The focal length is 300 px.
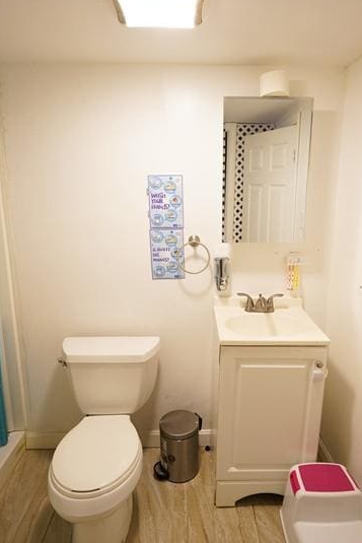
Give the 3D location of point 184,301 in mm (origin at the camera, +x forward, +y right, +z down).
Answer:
(1719, 26, 166)

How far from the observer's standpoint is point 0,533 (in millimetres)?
1496

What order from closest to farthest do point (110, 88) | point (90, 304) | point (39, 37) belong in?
point (39, 37)
point (110, 88)
point (90, 304)

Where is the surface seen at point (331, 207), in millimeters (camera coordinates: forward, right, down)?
(1556, 833, -356)

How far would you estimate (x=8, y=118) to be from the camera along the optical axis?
1570 mm

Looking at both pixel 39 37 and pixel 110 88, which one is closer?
pixel 39 37

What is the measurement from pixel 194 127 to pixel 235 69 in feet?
1.16

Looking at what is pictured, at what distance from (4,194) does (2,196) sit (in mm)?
15

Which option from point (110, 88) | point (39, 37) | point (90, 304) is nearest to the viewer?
point (39, 37)

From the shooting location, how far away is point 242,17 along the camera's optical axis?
3.36 ft

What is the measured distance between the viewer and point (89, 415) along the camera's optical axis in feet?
5.30

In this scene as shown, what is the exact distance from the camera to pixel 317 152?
1.50 metres

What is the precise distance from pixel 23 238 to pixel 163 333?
93 cm

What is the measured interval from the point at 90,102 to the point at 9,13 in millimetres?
469

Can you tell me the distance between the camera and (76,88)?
4.96 ft

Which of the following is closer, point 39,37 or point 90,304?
point 39,37

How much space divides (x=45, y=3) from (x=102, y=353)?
143cm

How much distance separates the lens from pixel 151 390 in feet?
5.45

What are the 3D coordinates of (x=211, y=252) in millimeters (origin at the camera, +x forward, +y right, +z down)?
(1644, 176, -113)

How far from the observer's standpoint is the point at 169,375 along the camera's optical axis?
1.82 metres

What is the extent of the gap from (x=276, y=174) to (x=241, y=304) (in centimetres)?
74

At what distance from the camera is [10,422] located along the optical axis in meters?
1.95

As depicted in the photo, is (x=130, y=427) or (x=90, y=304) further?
(x=90, y=304)
